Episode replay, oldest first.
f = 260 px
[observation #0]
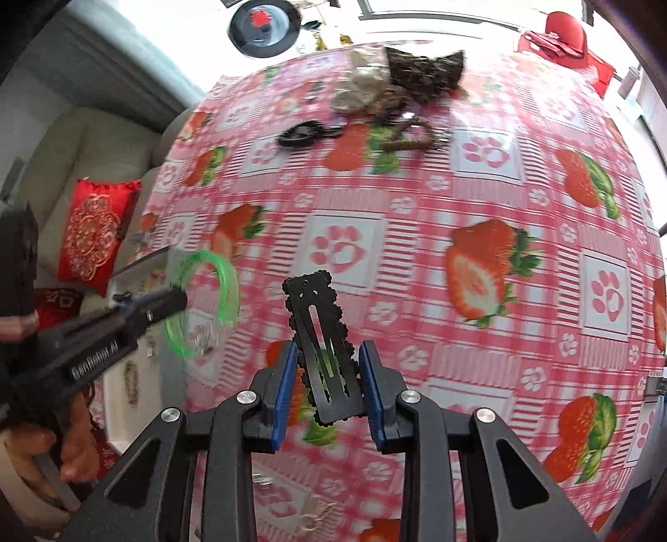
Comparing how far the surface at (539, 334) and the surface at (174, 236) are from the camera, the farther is the surface at (174, 236).
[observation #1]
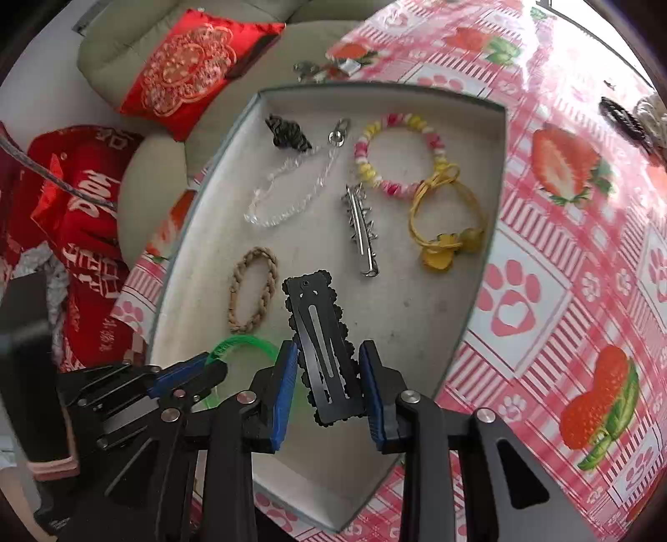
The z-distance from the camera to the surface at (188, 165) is 44 cm.
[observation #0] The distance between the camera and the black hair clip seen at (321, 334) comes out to 14 cm.
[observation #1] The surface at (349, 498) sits 13 cm from the camera.
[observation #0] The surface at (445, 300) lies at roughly 18 cm from the camera.
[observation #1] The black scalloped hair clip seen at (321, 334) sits 13 cm from the camera.
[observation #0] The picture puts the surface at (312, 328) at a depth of 13 cm.
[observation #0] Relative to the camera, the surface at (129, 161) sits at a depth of 73 cm.
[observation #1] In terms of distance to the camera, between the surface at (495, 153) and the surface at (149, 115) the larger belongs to the surface at (149, 115).
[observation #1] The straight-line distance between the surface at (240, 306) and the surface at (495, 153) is 21 cm.
